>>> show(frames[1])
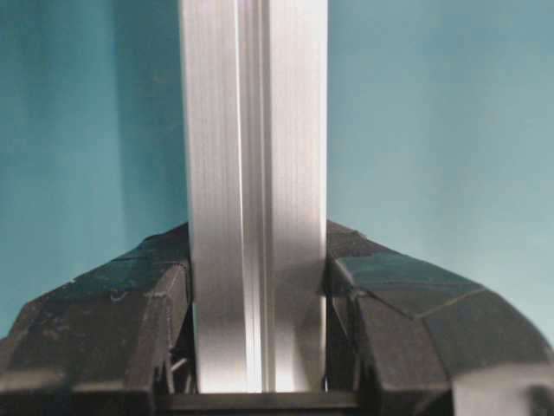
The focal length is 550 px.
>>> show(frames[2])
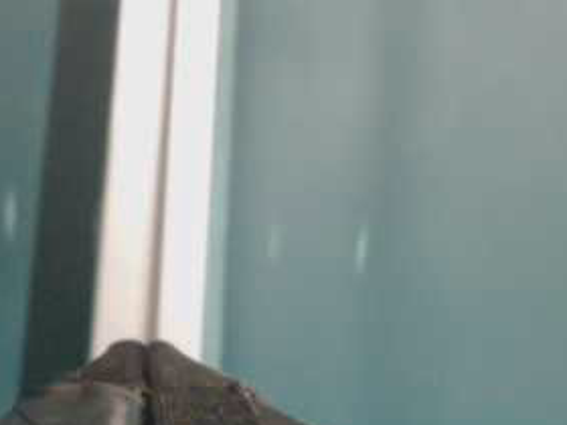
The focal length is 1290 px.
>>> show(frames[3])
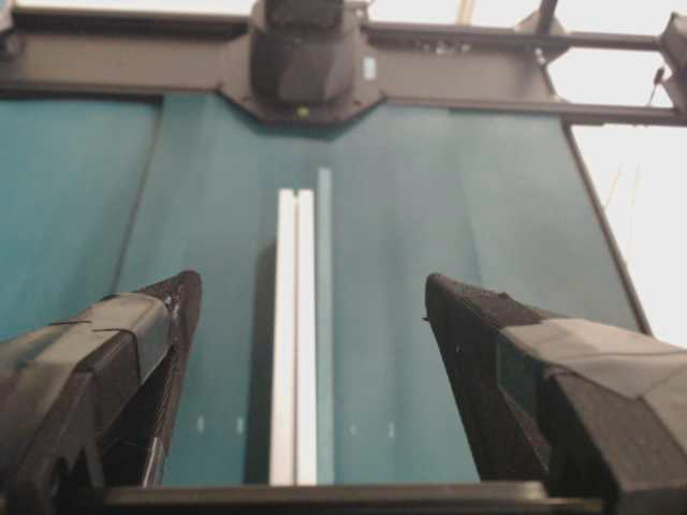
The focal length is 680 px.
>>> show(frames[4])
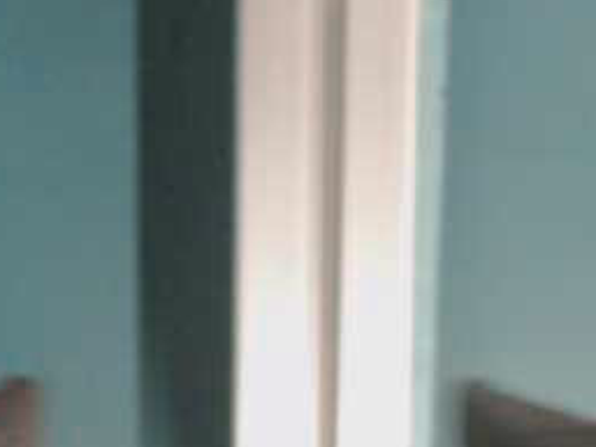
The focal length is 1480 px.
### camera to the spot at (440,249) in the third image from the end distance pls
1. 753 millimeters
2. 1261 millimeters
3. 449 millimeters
3.

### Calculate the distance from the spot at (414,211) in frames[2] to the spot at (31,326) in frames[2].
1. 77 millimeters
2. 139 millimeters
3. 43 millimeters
2.

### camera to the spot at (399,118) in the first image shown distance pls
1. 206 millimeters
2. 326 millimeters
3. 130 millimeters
1.

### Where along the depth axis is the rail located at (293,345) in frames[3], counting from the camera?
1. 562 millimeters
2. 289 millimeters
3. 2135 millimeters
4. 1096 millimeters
1.

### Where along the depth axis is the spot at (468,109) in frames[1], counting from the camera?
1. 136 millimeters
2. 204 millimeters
2.

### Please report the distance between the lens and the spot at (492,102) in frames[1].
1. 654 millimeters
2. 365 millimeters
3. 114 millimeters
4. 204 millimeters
4.

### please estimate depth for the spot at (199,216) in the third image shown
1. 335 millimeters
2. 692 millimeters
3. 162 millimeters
2.

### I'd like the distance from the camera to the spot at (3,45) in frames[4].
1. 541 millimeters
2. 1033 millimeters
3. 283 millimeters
3.

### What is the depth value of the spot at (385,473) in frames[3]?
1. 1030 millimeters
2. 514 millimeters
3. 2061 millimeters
2.

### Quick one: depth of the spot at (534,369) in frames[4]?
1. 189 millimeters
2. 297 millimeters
2.

